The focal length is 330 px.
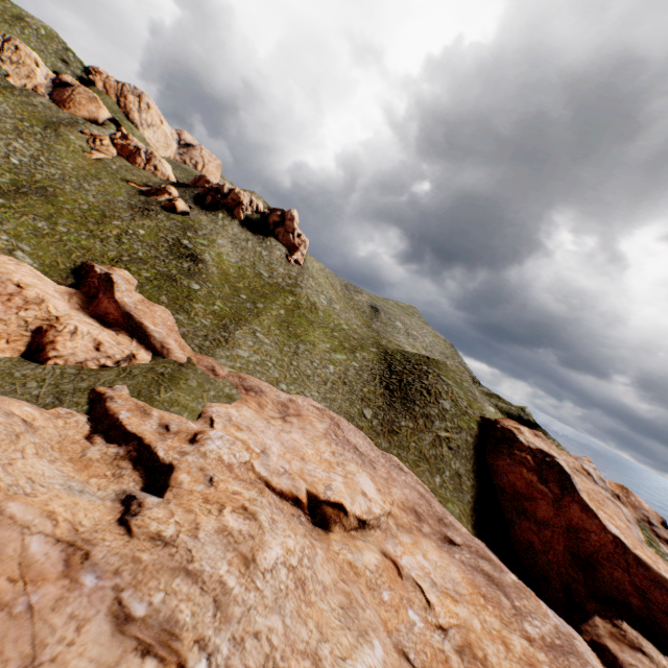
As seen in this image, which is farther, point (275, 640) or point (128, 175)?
point (128, 175)

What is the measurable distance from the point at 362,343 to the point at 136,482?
1565 inches

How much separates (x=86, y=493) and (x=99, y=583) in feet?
17.3

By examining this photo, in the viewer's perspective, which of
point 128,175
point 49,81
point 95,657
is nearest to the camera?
point 95,657

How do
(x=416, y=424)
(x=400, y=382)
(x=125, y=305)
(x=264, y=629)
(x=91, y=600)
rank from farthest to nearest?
(x=400, y=382)
(x=416, y=424)
(x=125, y=305)
(x=264, y=629)
(x=91, y=600)

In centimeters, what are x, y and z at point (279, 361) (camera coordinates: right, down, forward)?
(-622, 314, 3794)

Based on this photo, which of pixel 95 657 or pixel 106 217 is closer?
pixel 95 657

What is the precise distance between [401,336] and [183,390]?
52792 mm

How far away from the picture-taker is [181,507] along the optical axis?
15.0 metres

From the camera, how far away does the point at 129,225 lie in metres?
48.7

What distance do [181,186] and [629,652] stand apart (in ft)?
302

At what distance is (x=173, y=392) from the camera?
86.2ft

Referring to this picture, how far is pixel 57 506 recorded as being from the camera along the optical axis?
42.0 feet

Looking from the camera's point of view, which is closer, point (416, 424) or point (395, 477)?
point (395, 477)

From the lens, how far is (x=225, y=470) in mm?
19312

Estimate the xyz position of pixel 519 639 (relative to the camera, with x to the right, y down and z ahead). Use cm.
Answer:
(1015, 1672, 1830)

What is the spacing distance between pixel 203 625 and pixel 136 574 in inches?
114

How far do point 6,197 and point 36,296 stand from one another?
2456cm

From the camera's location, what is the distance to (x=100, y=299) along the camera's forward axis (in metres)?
31.9

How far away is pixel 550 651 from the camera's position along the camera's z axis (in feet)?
59.4

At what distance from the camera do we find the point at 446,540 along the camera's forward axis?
958 inches

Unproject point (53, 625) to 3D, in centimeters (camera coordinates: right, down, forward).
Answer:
(-846, 880, 1008)

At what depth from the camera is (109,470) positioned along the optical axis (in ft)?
57.1
